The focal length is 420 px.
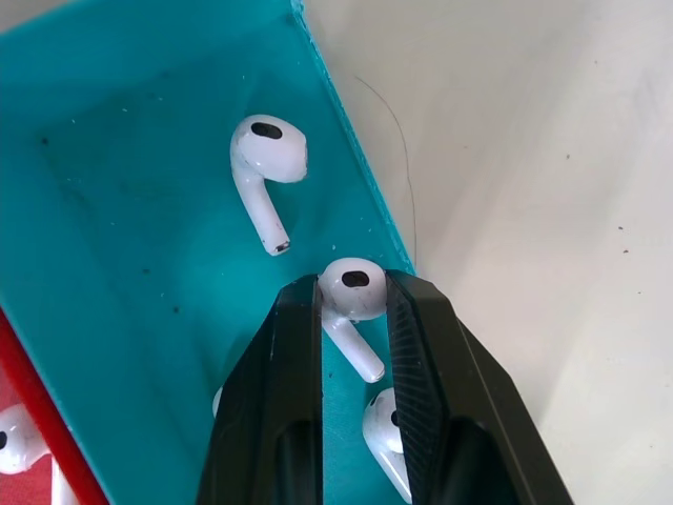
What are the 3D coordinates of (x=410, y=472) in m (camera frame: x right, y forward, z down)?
(0.015, 0.079, 0.042)

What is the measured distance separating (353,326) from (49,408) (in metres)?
0.077

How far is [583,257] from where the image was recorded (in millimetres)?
133

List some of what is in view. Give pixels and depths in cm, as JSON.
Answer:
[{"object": "blue tray", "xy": [127, 317], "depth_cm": 12.4}]

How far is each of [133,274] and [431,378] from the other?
0.318 ft

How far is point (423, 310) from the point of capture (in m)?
0.076

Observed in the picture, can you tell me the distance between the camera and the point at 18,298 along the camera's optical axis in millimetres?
88

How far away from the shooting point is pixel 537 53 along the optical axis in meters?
0.126

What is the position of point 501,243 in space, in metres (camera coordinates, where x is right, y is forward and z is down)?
(0.053, 0.131, -0.002)

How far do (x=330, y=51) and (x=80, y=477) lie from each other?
123 millimetres

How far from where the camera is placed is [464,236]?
0.129 m

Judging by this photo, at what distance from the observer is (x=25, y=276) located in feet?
0.305

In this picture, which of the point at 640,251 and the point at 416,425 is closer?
the point at 416,425

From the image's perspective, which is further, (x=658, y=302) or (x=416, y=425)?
(x=658, y=302)

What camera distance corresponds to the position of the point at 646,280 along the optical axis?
5.28 inches

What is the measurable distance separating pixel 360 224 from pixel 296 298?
0.047 metres

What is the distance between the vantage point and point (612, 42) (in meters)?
0.127
